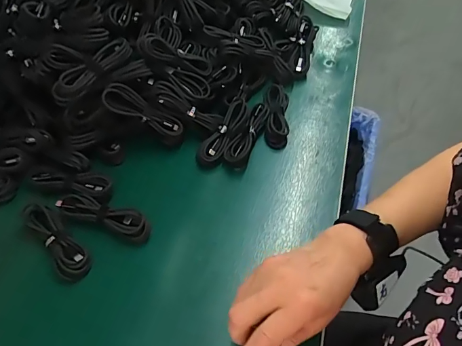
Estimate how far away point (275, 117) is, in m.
0.563
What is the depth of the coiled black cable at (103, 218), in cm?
46.0
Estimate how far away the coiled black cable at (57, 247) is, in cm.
43.8
